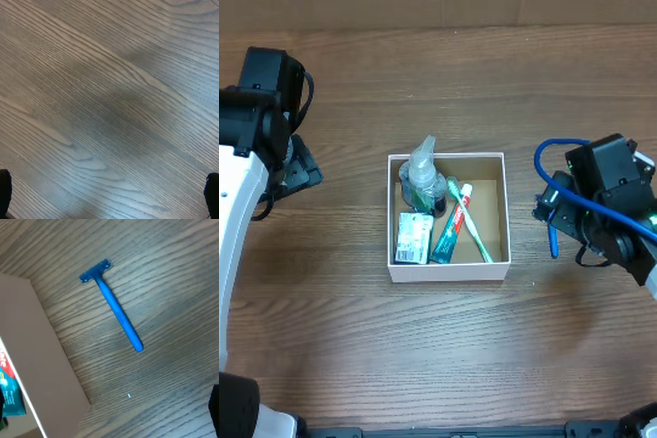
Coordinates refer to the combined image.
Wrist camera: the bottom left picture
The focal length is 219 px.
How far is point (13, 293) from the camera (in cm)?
23.9
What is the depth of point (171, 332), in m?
0.254
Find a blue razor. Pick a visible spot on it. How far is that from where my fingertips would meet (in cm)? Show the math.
Where the fingertips would meet: at (102, 396), depth: about 9.5 cm
Blue razor: at (111, 303), depth: about 25.2 cm
Ahead = object depth - fingertip depth = 25.2 - 9.5 = 15.7 cm
Right of the fingertips: about 1.0 cm
Down from the fingertips: about -5.0 cm
Distance = sqrt(ahead^2 + right^2 + down^2) = sqrt(15.7^2 + 1.0^2 + (-5.0)^2) = 16.5 cm
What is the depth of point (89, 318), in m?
0.276
